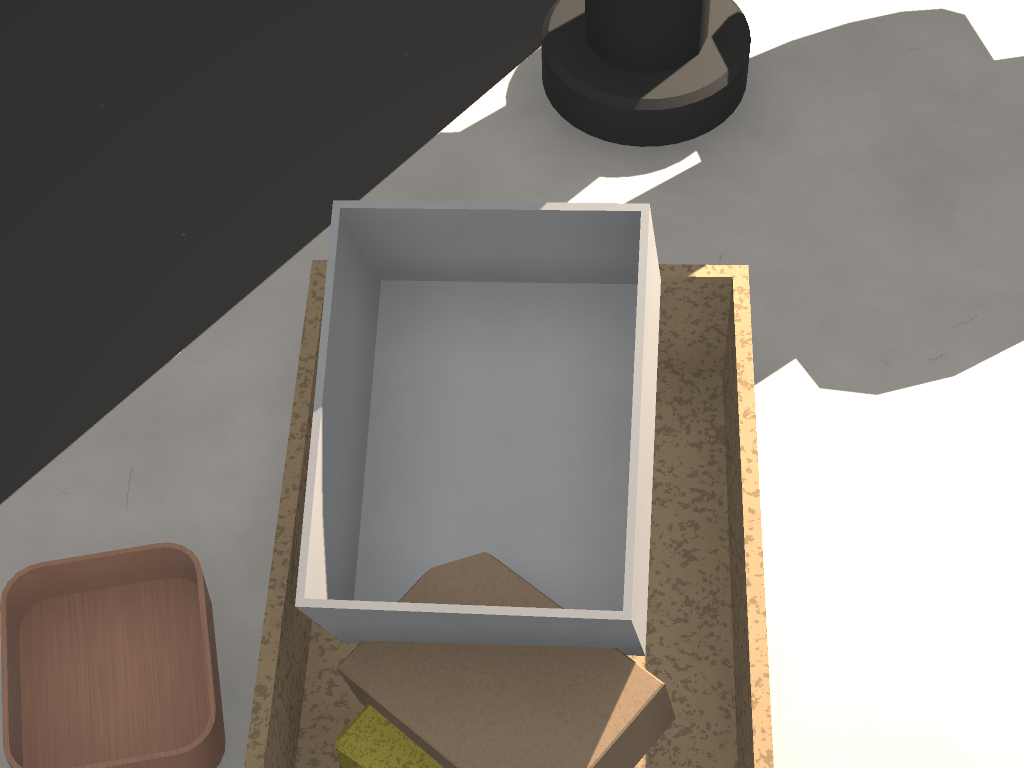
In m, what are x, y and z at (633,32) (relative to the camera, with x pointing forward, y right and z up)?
(0.981, 0.063, 0.182)

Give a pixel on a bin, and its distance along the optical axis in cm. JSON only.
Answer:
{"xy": [484, 419], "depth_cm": 80.2}

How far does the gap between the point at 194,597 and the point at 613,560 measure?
0.198 meters

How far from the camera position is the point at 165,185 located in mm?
2223

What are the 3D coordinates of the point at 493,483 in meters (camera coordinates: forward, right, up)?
(0.793, -0.008, -0.042)

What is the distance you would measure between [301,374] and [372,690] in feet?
0.494

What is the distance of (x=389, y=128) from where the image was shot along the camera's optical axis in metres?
2.272

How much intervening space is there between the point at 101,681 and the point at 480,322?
0.744 ft

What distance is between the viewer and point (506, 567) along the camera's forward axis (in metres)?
0.780

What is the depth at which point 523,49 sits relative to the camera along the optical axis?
235.0 cm

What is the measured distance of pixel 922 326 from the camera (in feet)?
3.076

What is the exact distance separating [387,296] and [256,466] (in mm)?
125

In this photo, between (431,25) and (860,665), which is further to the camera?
(431,25)

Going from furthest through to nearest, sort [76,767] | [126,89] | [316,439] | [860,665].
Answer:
[126,89], [860,665], [76,767], [316,439]

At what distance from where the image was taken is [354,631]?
29.60 inches

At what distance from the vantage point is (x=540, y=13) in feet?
7.840

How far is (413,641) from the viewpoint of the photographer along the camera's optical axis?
0.768m

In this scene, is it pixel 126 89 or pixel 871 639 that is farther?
pixel 126 89
